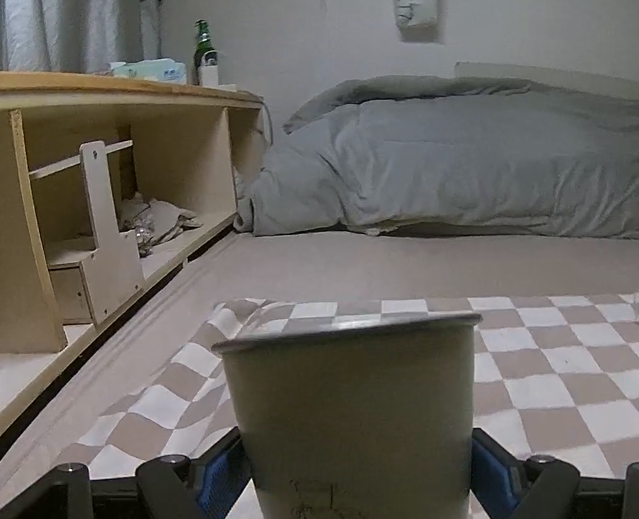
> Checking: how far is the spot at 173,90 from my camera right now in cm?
73.4
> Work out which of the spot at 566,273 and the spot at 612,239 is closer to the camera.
spot at 566,273
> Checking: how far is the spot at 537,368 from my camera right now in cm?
29.8
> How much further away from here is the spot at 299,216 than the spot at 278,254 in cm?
12.6
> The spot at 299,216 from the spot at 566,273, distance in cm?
52.7
